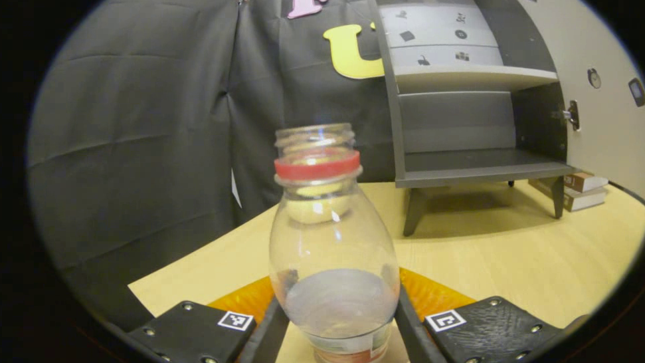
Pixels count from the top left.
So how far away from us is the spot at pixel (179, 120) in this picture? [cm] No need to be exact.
67
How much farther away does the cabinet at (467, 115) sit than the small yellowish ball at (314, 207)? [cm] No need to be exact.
39
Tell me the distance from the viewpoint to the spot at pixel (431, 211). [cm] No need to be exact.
48
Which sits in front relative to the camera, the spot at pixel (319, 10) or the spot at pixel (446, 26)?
spot at pixel (446, 26)
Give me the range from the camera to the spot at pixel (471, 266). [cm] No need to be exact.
25
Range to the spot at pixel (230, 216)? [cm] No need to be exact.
89
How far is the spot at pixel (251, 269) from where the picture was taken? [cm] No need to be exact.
35
